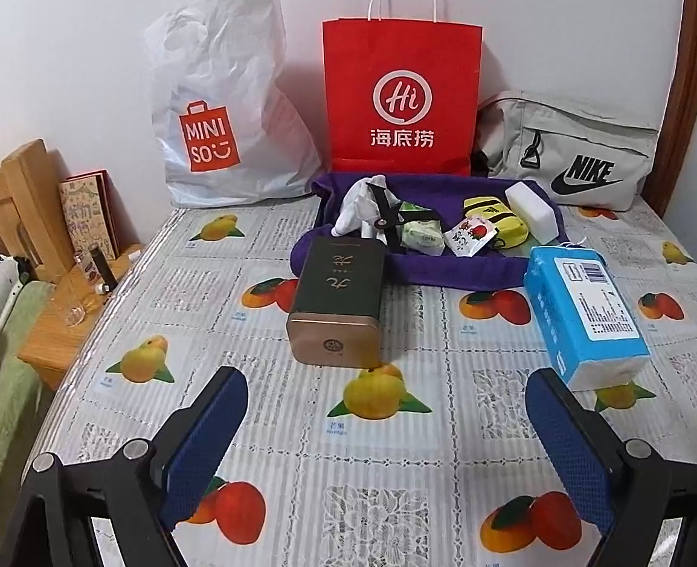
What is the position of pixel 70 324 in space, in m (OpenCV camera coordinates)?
(-0.592, 0.091, 0.623)

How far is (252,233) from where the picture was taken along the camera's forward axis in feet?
1.691

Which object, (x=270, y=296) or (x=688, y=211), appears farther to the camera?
(x=688, y=211)

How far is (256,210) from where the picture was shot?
56.0 cm

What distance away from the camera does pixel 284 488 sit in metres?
0.259

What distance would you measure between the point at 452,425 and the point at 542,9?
674 millimetres

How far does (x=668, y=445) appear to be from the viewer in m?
0.230

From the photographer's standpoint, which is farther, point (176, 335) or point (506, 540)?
point (176, 335)

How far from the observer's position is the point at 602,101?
54.8 cm

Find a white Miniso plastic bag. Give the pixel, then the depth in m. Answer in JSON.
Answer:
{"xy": [221, 103], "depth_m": 0.430}

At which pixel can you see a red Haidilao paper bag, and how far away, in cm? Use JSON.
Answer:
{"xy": [400, 93], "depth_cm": 48.5}

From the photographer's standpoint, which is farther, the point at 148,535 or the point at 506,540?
the point at 506,540

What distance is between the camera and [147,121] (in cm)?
63.8

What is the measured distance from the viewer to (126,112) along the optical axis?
0.622m

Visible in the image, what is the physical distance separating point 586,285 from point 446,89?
13.27 inches

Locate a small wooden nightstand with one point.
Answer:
(60, 328)

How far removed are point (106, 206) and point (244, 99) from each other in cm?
53.9

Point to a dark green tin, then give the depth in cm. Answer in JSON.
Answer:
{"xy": [334, 301], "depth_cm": 32.3}

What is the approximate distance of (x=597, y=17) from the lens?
43.7 cm

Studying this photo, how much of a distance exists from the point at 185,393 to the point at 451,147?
49.2cm

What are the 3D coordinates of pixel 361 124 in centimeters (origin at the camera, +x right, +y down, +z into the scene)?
(1.6, -24.0, 52.7)
